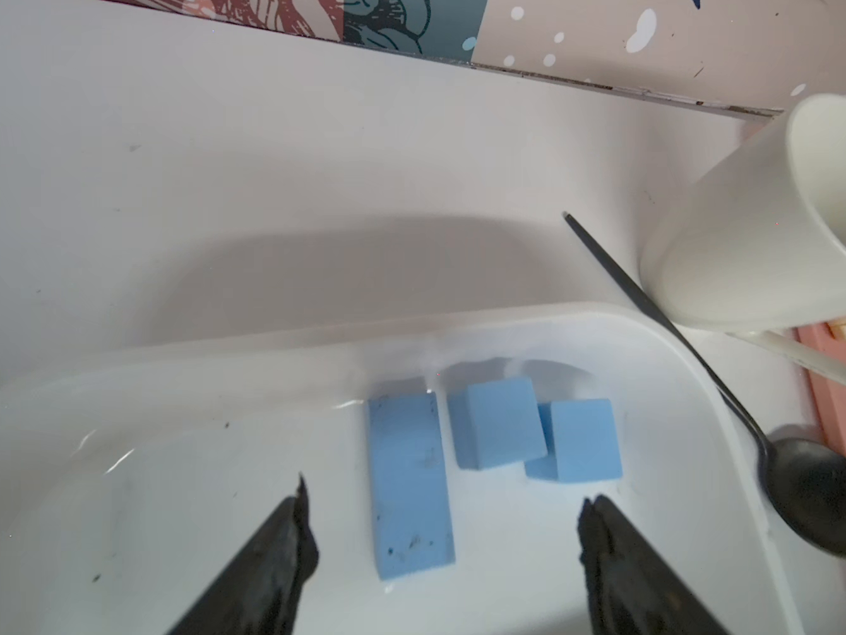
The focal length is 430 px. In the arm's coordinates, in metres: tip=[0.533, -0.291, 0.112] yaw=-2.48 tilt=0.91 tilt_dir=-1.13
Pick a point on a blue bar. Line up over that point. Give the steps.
Blue bar: at (410, 488)
Spot straight below the gripper: (389, 497)
Offset right in the image ~ 0.008 m
Offset up in the image ~ 0.002 m
Image right, in the arm's axes = (cos(yaw), sin(yaw)) = (cos(-2.48), sin(-2.48)) = (-0.789, -0.614)
Image up, in the arm's axes = (-sin(yaw), cos(yaw)) = (0.614, -0.789)
Move = offset right * image right + offset up * image up = 0.008 * (-0.789, -0.614) + 0.002 * (0.614, -0.789) = (-0.005, -0.006) m
Target = tip + move = (0.533, -0.291) + (-0.005, -0.006) = (0.528, -0.297) m
Distance to move = sqrt((-0.005)**2 + (-0.006)**2) = 0.008 m
Lined up already (within 0.02 m)? 0.008 < 0.02, so yes
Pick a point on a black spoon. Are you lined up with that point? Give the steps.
Black spoon: at (829, 501)
Spot straight below the gripper: (389, 497)
Offset right in the image ~ 0.217 m
Offset up in the image ~ -0.005 m
Image right, in the arm's axes = (cos(yaw), sin(yaw)) = (cos(-2.48), sin(-2.48)) = (-0.789, -0.614)
Image up, in the arm's axes = (-sin(yaw), cos(yaw)) = (0.614, -0.789)
Move = offset right * image right + offset up * image up = 0.217 * (-0.789, -0.614) + (-0.005) * (0.614, -0.789) = (-0.174, -0.129) m
Target = tip + move = (0.533, -0.291) + (-0.174, -0.129) = (0.359, -0.420) m
Distance to move = sqrt((-0.174)**2 + (-0.129)**2) = 0.217 m
Lined up (within 0.02 m)? 0.217 >= 0.02, so no
